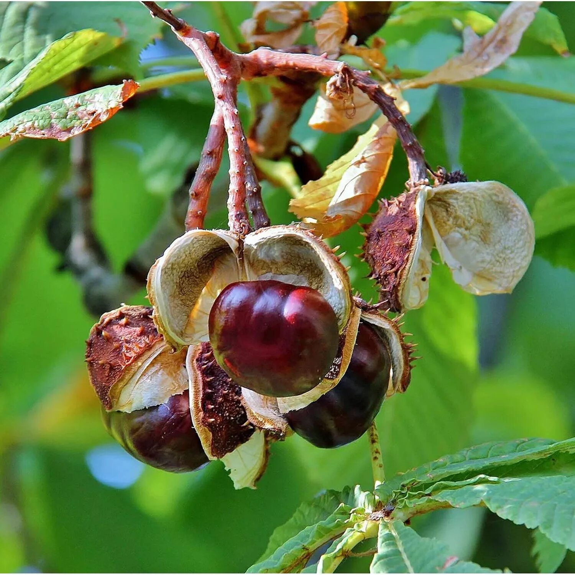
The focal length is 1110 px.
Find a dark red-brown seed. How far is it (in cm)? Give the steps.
Pixel: (273, 336)
Edges: (210, 314), (333, 357)
Span in the image = √((333 − 210)² + (357 − 314)²) = 130 px
True span ≈ 3.0 cm
Depth = focal length × true span ÷ span in the image = 1110 × 3.0 ÷ 130 = 25.6 cm
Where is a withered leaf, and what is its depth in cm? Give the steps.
Pixel: (349, 180)
Edges: (311, 228), (407, 104)
Span in the image = √((407 − 311)² + (228 − 104)²) = 157 px
True span ≈ 4.4 cm
Depth = focal length × true span ÷ span in the image = 1110 × 4.4 ÷ 157 = 31.1 cm
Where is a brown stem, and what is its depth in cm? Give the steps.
Pixel: (206, 172)
Edges: (191, 229), (219, 108)
Span in the image = √((219 − 191)² + (229 − 108)²) = 124 px
True span ≈ 3.1 cm
Depth = focal length × true span ÷ span in the image = 1110 × 3.1 ÷ 124 = 27.8 cm
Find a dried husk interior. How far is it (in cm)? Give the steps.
Pixel: (224, 418)
Edges: (191, 346), (253, 485)
Span in the image = √((253 − 191)² + (485 − 346)²) = 152 px
True span ≈ 3.9 cm
Depth = focal length × true span ÷ span in the image = 1110 × 3.9 ÷ 152 = 28.5 cm
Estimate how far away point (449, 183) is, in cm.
30.3
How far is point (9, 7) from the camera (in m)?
0.356
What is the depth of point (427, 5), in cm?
37.8
